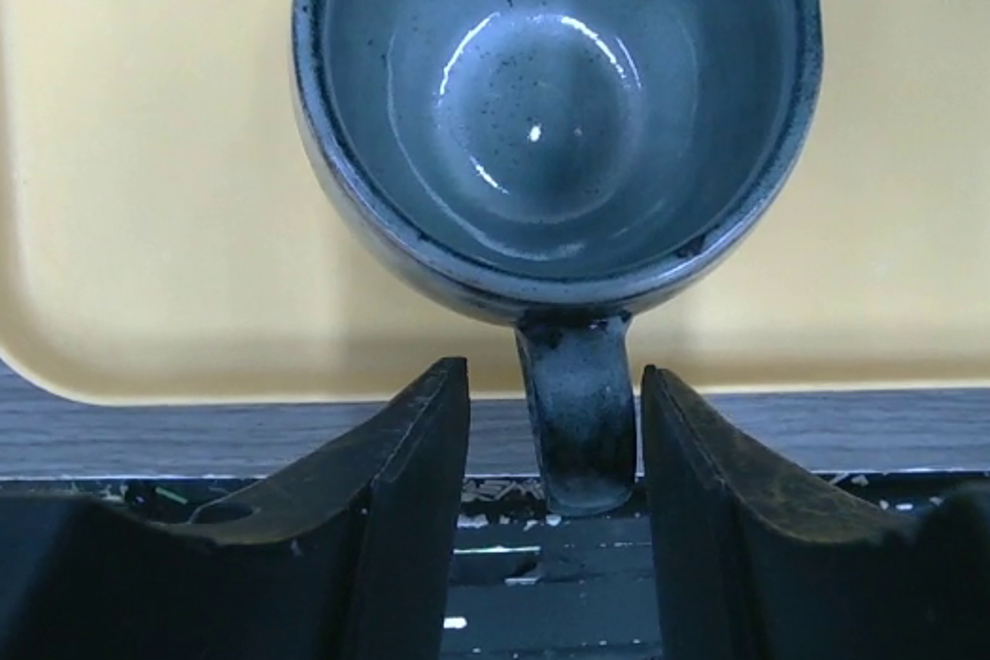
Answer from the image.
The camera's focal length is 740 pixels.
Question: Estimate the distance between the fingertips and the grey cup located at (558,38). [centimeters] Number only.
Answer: 6.8

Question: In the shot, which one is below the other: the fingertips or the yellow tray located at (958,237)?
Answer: the fingertips

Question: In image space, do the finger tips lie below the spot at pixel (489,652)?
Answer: no

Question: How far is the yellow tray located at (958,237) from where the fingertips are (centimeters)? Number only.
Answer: 13.3

